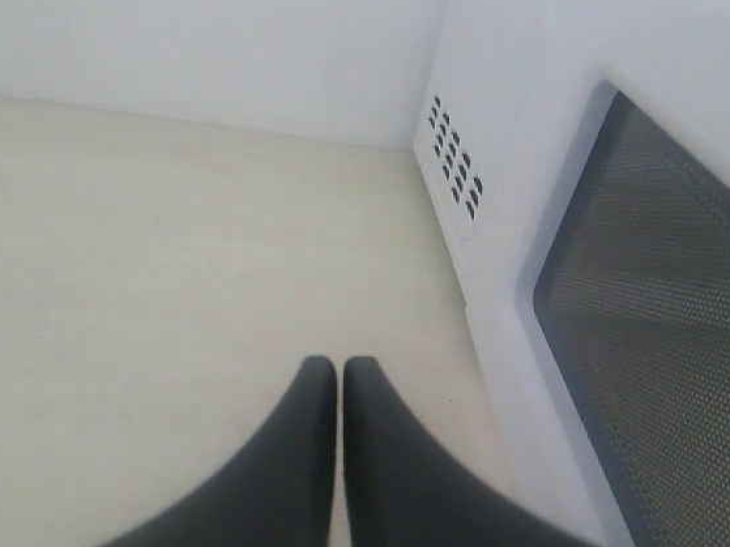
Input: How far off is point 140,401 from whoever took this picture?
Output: Around 13.7 inches.
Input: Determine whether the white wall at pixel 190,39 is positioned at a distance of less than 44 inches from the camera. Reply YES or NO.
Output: YES
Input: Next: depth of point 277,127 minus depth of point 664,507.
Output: 16.6 inches.
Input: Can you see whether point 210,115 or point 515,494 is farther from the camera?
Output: Point 210,115 is further away.
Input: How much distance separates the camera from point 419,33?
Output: Roughly 24.1 inches.
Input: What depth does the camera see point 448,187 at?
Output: 21.1 inches from the camera.
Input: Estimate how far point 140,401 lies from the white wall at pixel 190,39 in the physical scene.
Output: 15.2 inches
